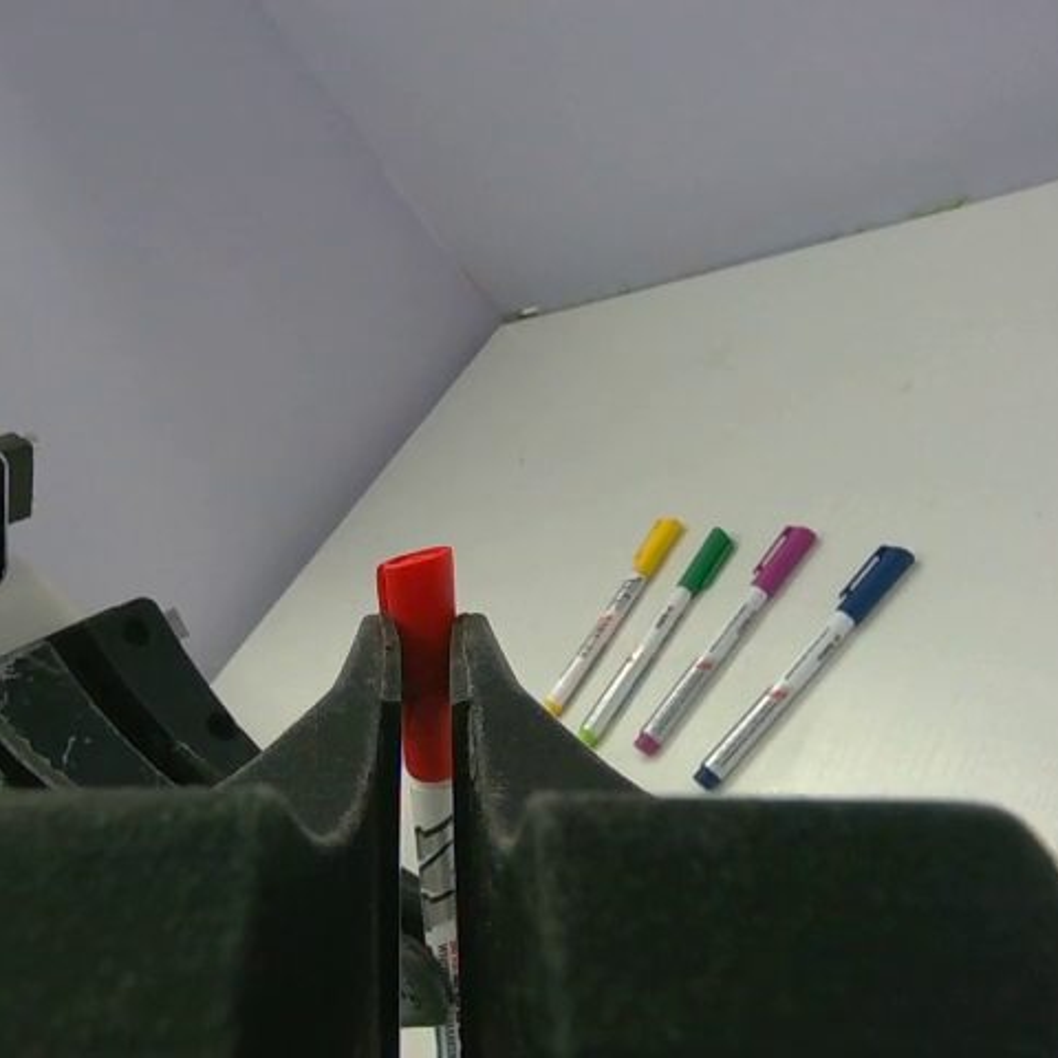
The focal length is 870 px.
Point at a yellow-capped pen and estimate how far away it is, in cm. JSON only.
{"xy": [668, 530], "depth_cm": 50.7}
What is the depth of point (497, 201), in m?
0.87
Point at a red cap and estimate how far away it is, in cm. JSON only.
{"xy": [413, 583], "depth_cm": 14.1}
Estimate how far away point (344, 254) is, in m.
0.91
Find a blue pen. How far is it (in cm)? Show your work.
Pixel: (889, 563)
Endpoints: (700, 783), (901, 549)
Size in pixels = √((901 − 700)² + (783 − 549)²) = 308 px
Physical size ≈ 13.9 cm
Distance = focal length × physical size ÷ size in pixels = 870 × 13.9 ÷ 308 = 39.3 cm
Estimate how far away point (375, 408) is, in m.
0.94
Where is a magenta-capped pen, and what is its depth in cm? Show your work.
Pixel: (796, 541)
Endpoints: (642, 749), (805, 527)
Size in pixels = √((805 − 642)² + (749 − 527)²) = 275 px
Physical size ≈ 13.9 cm
Distance = focal length × physical size ÷ size in pixels = 870 × 13.9 ÷ 275 = 44.0 cm
